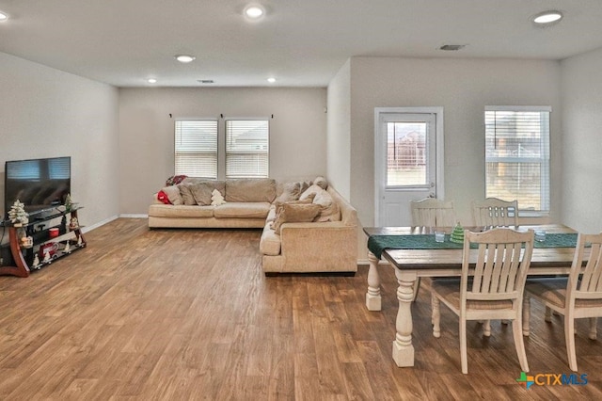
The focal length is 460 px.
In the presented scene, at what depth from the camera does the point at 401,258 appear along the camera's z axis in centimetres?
303

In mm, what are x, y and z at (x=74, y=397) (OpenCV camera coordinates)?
(-1247, 1086, 2533)

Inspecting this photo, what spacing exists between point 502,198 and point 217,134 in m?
5.48

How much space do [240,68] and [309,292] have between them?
3.52 metres

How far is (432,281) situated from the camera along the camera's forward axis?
136 inches

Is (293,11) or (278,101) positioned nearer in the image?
(293,11)

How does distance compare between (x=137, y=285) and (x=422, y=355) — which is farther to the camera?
(x=137, y=285)

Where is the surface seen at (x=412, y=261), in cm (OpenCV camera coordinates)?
(72, 39, 296)

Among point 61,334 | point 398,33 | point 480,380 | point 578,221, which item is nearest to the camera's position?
point 480,380

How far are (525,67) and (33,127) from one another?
20.7 ft

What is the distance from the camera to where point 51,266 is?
542 cm

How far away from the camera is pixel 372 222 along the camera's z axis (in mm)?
5539

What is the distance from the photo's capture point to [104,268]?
5.38 meters

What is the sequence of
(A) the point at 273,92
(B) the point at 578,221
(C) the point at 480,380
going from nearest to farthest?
1. (C) the point at 480,380
2. (B) the point at 578,221
3. (A) the point at 273,92

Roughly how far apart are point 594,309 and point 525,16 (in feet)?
7.94

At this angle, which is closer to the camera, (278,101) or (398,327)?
(398,327)

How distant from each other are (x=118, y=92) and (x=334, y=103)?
4405 mm

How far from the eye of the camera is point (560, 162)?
18.6 ft

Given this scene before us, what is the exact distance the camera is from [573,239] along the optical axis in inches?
140

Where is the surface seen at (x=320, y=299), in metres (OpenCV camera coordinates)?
(0.18, 0.93, 4.31)

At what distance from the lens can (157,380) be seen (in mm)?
2742

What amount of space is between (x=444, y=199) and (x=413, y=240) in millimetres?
2281

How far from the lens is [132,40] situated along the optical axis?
484 cm
